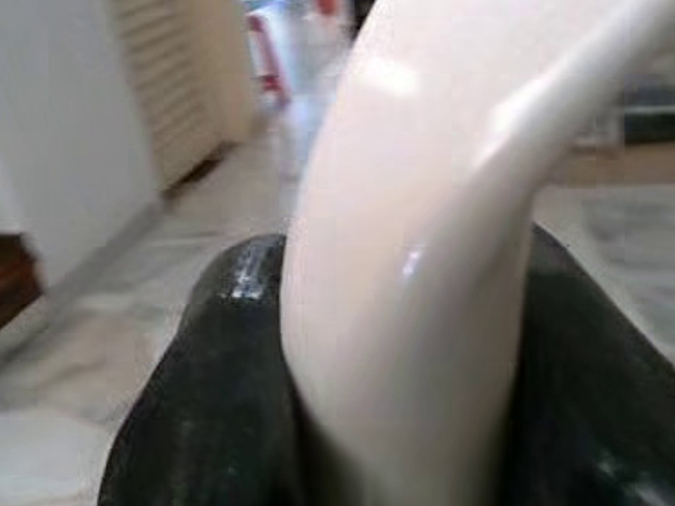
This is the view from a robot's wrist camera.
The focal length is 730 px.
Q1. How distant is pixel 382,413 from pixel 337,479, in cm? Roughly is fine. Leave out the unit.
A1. 1

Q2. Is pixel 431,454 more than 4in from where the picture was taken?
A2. Nope.

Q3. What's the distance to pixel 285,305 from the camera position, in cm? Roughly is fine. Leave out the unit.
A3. 6

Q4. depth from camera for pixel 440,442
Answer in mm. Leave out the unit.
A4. 61

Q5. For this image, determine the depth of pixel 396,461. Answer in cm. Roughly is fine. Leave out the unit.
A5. 6

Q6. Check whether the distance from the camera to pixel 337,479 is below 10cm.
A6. Yep.

